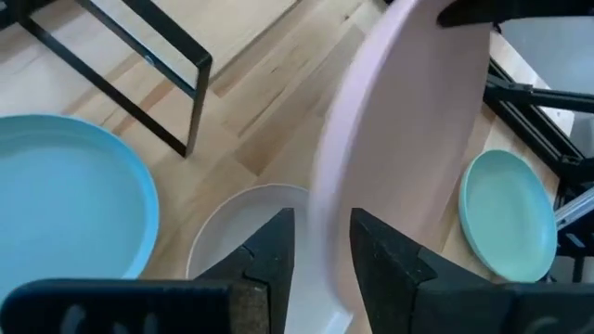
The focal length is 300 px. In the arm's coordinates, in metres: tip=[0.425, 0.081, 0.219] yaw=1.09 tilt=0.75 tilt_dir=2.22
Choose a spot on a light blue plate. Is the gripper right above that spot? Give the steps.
Light blue plate: at (64, 204)
Going straight down, the gripper lands at: (228, 251)
Offset right in the picture: about -0.150 m
Offset up in the picture: about 0.037 m
Picture right, in the arm's axes = (cos(yaw), sin(yaw)) = (cos(1.09), sin(1.09)) = (0.462, 0.887)
Picture up, in the arm's axes = (-sin(yaw), cos(yaw)) = (-0.887, 0.462)
Move = offset right * picture right + offset up * picture up = -0.150 * (0.462, 0.887) + 0.037 * (-0.887, 0.462) = (-0.102, -0.116) m
New position = tip + move = (0.425, 0.081) + (-0.102, -0.116) = (0.323, -0.035) m
Length of the move = sqrt((-0.102)^2 + (-0.116)^2) = 0.154 m
Lined up (within 0.02 m)? 0.154 >= 0.02, so no
